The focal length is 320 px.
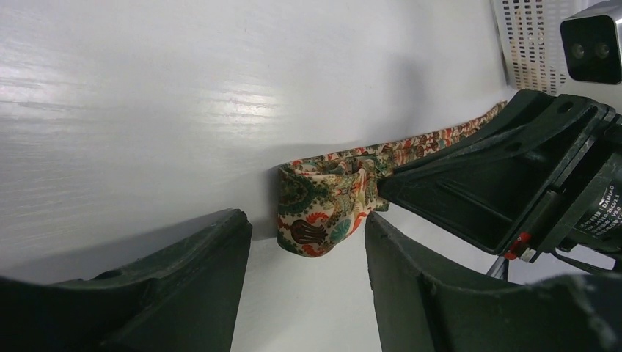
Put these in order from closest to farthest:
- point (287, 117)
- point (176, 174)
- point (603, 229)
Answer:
point (176, 174), point (287, 117), point (603, 229)

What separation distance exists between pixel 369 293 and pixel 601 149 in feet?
0.585

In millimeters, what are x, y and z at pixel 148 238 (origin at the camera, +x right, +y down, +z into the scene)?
(-63, 22, 120)

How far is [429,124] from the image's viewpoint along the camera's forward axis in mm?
321

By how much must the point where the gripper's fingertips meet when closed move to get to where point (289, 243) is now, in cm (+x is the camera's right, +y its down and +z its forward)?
(-0.8, 1.5, 0.6)

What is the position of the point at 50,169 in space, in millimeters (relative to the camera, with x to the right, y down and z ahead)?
(-80, -3, 95)

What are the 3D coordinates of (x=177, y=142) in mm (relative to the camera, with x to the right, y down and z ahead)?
(-54, -15, 125)

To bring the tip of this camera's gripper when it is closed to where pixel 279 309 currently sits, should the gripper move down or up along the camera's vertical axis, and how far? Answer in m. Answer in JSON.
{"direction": "down", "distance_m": 0.056}

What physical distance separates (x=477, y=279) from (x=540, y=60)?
59.2cm

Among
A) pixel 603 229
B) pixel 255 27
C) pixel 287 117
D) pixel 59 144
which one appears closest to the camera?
pixel 59 144

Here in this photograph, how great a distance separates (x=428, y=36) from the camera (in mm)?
302

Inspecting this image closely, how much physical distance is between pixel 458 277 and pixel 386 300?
29mm

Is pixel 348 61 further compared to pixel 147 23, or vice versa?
pixel 348 61

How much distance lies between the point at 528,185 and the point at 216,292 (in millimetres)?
184

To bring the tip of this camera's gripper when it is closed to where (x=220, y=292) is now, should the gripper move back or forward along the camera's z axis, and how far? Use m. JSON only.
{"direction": "back", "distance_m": 0.045}

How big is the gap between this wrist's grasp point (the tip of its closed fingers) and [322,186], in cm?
1.5

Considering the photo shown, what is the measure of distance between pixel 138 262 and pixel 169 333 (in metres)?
0.024

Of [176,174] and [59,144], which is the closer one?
[59,144]

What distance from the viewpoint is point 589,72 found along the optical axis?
202 mm

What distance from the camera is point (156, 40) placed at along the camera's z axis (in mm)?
115

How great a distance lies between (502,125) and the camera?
20.7cm

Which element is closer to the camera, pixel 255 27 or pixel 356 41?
pixel 255 27

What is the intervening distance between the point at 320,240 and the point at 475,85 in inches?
15.41

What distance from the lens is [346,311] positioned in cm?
23.2

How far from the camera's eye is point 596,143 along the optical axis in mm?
175

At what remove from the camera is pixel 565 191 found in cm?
18.3

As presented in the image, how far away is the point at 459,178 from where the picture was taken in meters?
0.194
